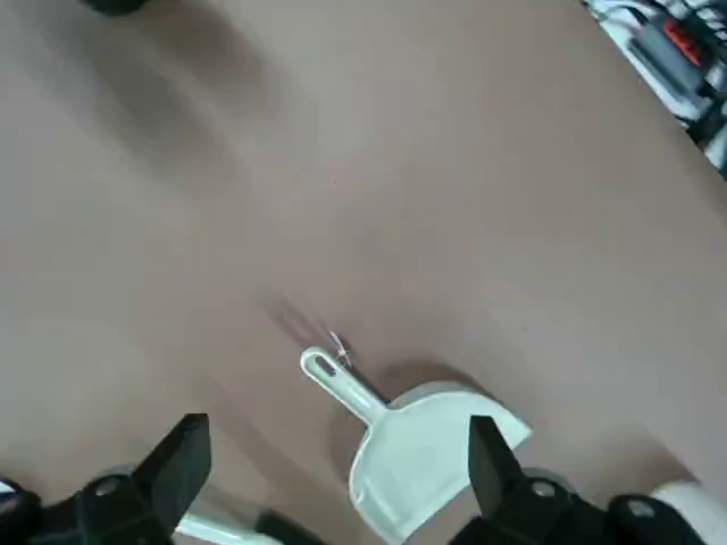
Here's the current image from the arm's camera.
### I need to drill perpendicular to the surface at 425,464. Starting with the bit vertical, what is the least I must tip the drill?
2°

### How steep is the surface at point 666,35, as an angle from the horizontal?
16°

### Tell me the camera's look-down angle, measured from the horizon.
83°

